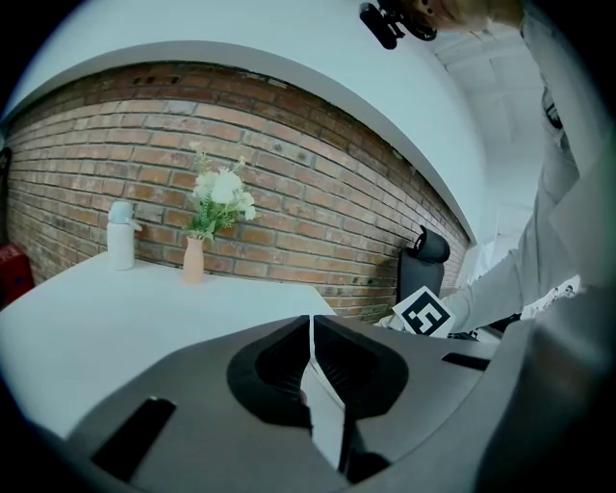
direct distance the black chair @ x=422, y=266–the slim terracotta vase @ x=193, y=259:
0.943 meters
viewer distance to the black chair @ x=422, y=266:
0.637 meters
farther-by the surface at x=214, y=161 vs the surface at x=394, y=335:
0.289 meters
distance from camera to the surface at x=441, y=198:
0.832 meters
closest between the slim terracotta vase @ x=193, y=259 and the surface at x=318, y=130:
the slim terracotta vase @ x=193, y=259
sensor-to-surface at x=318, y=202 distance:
0.501 meters
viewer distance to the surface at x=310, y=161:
0.455 meters
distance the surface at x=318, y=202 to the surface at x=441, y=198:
1.027 meters
